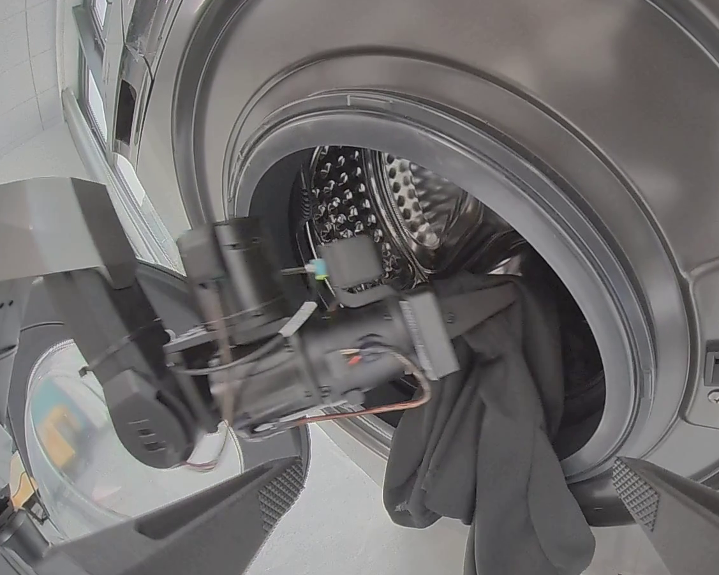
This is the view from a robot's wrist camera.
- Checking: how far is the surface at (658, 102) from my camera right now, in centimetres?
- 5.8 cm
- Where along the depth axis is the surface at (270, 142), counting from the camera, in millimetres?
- 174 mm
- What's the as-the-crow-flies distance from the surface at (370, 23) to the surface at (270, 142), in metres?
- 0.087 m
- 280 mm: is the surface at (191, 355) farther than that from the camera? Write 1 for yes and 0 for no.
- 0
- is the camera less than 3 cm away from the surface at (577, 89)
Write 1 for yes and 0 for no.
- 0
